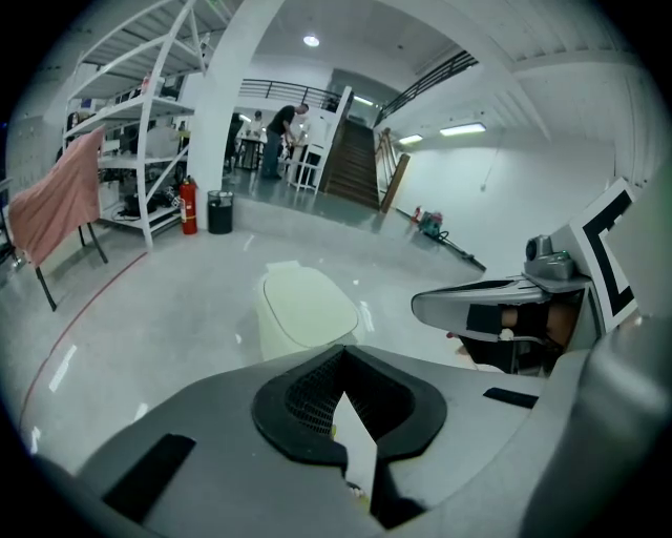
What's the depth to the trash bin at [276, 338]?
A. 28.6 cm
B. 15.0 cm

A

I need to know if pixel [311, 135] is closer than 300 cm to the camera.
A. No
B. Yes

B

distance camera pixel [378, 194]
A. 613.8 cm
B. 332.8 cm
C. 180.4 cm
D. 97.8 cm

B

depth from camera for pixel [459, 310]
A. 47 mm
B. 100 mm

B

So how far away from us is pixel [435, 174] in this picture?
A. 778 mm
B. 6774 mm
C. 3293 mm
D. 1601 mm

C

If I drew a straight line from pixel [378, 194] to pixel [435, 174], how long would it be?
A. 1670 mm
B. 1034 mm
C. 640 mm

A

